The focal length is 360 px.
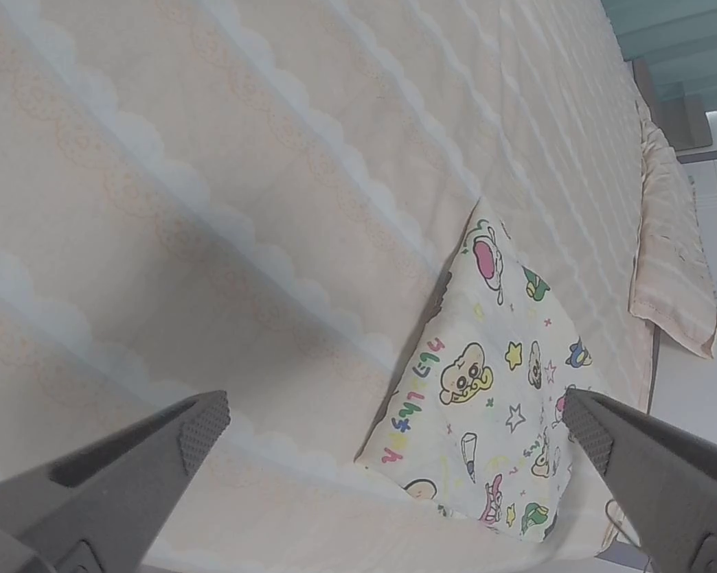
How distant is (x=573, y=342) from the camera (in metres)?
0.33

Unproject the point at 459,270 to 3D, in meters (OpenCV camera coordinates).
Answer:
(0.070, -0.011, 0.242)

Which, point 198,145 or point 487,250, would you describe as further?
point 487,250

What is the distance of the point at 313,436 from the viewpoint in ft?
0.64

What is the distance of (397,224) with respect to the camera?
0.23 m

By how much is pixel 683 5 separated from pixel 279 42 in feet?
5.47

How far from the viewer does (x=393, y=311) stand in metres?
0.23

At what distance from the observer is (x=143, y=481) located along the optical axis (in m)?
0.07

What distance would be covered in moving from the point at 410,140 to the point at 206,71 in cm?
13.9

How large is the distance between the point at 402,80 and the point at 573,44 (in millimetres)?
518

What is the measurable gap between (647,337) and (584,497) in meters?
0.53

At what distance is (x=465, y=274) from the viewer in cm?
23.9

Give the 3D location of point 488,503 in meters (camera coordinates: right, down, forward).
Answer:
(0.100, 0.180, 0.260)

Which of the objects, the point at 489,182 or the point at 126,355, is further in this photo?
the point at 489,182

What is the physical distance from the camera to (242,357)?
0.17 meters

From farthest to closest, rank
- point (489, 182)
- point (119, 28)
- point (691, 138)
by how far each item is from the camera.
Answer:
1. point (691, 138)
2. point (489, 182)
3. point (119, 28)

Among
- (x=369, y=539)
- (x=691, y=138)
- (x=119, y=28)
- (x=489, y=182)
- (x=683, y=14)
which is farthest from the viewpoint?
(x=691, y=138)

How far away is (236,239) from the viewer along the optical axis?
163mm

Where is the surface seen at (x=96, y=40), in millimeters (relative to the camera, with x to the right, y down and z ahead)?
(-118, -100, 112)

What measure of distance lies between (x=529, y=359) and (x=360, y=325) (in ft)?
0.53

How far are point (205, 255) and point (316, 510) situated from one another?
15.8cm

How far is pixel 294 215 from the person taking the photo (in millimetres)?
182
